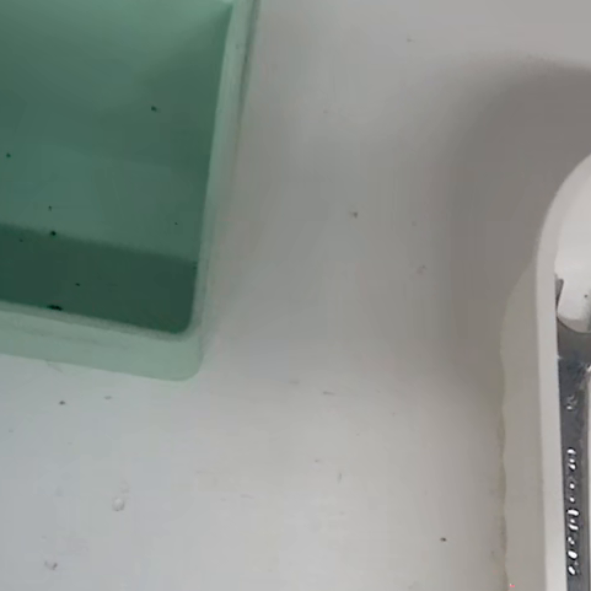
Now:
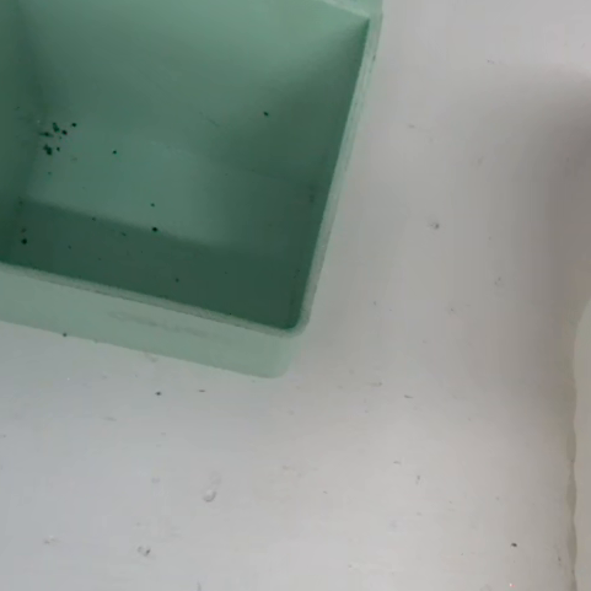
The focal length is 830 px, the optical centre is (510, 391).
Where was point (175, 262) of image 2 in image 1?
[75, 266]
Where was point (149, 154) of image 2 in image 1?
[44, 155]
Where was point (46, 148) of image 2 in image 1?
out of view
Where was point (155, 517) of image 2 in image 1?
[62, 530]
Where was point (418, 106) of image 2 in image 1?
[333, 91]
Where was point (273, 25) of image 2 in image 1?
[136, 16]
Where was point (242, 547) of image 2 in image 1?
[155, 556]
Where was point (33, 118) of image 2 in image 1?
out of view
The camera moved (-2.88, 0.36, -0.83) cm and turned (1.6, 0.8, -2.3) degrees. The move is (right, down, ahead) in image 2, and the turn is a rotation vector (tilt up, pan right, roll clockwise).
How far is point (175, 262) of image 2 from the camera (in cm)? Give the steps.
In image 1: (75, 266)
Lens distortion: small, but non-square pixels can throw off triangulation
Estimated depth ≈ 25.3 cm
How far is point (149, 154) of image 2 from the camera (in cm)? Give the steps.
In image 1: (44, 155)
Lens distortion: small, but non-square pixels can throw off triangulation
Estimated depth ≈ 25.7 cm
